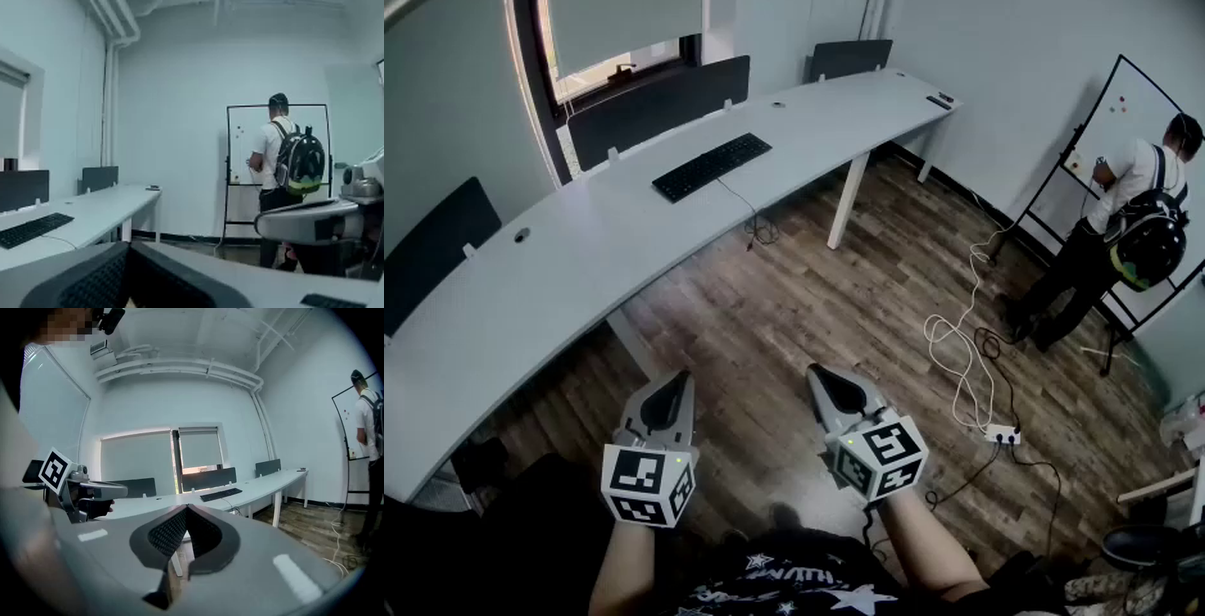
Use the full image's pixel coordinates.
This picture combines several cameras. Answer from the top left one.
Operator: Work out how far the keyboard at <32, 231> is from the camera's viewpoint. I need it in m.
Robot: Roughly 0.58 meters.
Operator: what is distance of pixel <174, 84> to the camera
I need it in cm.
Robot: Its depth is about 249 centimeters.
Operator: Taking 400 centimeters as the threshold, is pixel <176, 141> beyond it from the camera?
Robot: No.
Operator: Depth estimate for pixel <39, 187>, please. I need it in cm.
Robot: Approximately 97 centimeters.
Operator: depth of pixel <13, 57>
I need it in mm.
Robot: About 806 millimeters from the camera.
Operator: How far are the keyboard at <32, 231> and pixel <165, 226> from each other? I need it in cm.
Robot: It comes to 202 centimeters.
